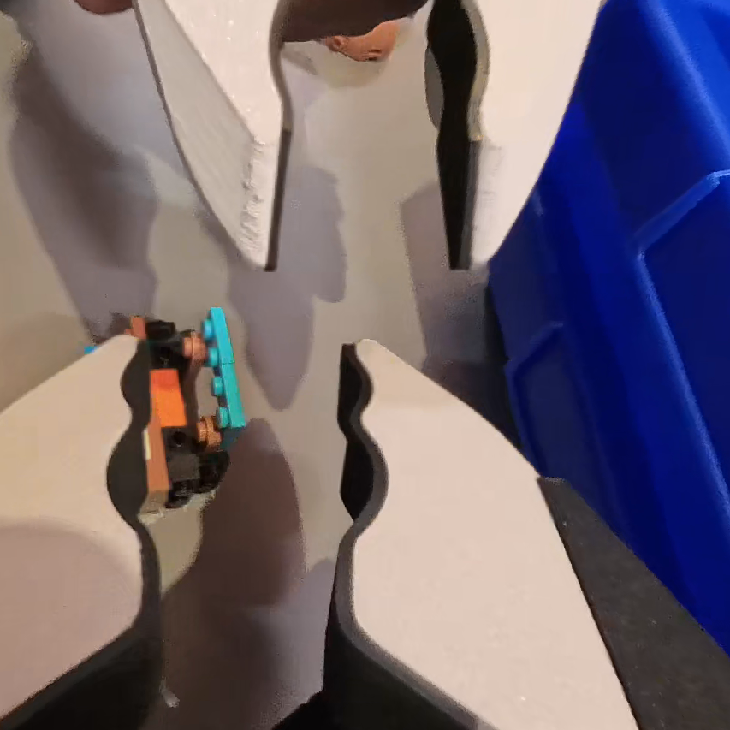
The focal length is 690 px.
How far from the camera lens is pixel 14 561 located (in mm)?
72

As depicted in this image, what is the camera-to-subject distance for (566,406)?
0.584ft

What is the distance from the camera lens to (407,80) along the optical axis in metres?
0.302

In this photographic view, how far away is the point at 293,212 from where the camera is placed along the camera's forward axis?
23.9cm

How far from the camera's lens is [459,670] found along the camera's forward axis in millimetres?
70

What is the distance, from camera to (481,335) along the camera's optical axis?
243mm

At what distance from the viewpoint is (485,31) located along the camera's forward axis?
0.115m

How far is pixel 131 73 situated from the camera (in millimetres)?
244

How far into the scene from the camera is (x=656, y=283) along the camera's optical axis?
5.99 inches

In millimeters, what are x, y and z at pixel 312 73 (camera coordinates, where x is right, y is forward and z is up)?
(-23, 280, 116)

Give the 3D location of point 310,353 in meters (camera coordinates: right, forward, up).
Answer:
(-0.018, 0.211, 0.003)
